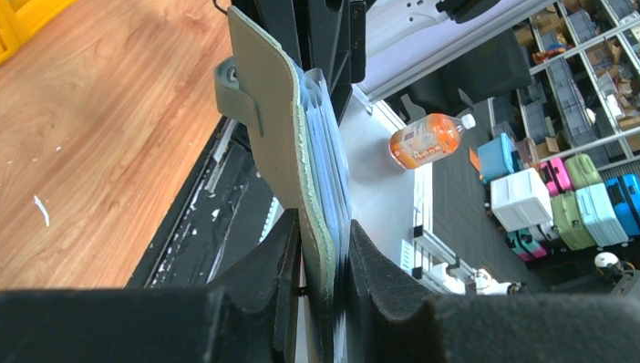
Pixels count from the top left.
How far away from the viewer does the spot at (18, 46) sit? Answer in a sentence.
The spot at (18, 46) lies at roughly 40.3 cm from the camera.
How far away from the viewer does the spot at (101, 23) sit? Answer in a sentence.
The spot at (101, 23) lies at roughly 51.6 cm from the camera.
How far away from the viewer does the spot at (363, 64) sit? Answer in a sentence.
The spot at (363, 64) lies at roughly 23.7 cm from the camera.
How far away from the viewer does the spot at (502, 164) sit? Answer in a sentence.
The spot at (502, 164) lies at roughly 412.3 cm from the camera.
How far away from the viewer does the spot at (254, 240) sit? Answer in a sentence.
The spot at (254, 240) lies at roughly 57.6 cm from the camera.
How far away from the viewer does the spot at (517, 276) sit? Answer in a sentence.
The spot at (517, 276) lies at roughly 399.0 cm from the camera.
